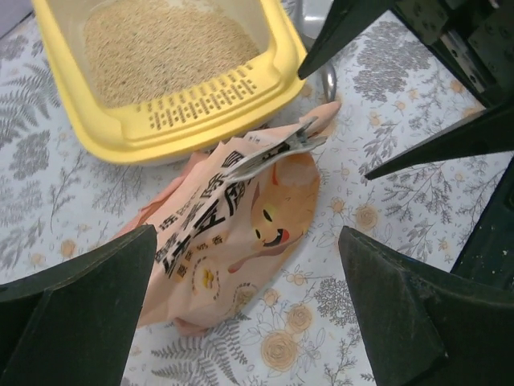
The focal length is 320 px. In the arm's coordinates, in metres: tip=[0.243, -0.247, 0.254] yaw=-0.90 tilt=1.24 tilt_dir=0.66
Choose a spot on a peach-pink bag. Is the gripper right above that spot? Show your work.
Peach-pink bag: at (227, 235)
Going straight down, the gripper lands at: (246, 274)
Error right in the image ≈ -0.014 m
Error up in the image ≈ 0.020 m
Image right, in the arm's axes = (cos(yaw), sin(yaw)) = (cos(-0.90), sin(-0.90)) = (0.622, -0.783)
Image up, in the arm's axes = (-sin(yaw), cos(yaw)) = (0.783, 0.622)
Move = error right * image right + error up * image up = -0.014 * (0.622, -0.783) + 0.020 * (0.783, 0.622) = (0.007, 0.023) m
Goal = tip + move = (0.243, -0.247) + (0.007, 0.023) = (0.250, -0.224) m
Distance to move = sqrt(0.007^2 + 0.023^2) = 0.024 m
Lined up (within 0.02 m)? 0.024 >= 0.02, so no
